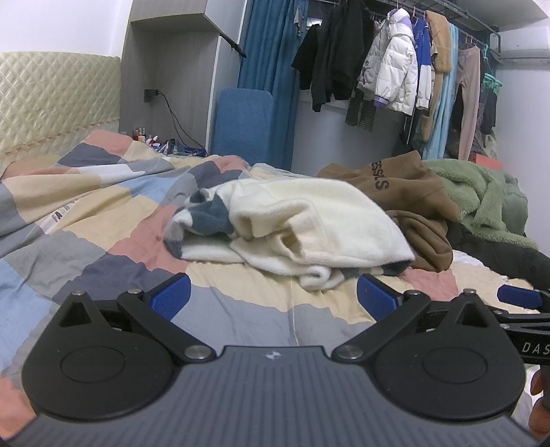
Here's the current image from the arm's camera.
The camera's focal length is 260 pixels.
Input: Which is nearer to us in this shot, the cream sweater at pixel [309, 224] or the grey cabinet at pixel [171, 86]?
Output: The cream sweater.
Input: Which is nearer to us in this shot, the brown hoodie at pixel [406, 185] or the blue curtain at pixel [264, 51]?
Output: The brown hoodie.
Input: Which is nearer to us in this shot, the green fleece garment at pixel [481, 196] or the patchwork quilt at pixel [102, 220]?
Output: The patchwork quilt.
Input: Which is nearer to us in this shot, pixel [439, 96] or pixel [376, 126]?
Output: Pixel [439, 96].
